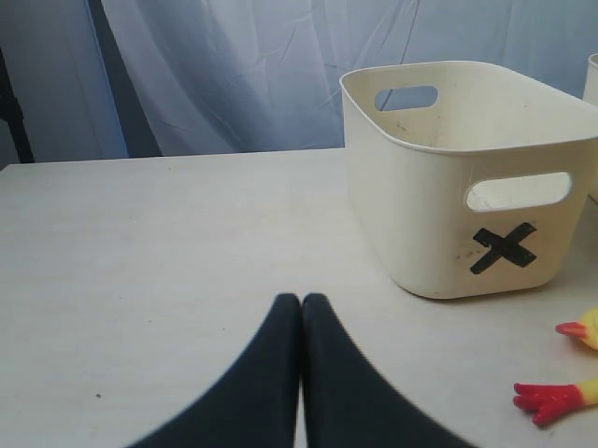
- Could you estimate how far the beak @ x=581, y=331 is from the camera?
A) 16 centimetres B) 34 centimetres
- B
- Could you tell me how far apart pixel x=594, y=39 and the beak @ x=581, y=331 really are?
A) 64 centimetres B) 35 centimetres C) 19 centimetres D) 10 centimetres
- A
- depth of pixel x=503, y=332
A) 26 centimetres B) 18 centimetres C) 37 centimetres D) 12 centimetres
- C
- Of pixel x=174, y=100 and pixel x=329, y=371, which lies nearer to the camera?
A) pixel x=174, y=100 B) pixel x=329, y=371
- B
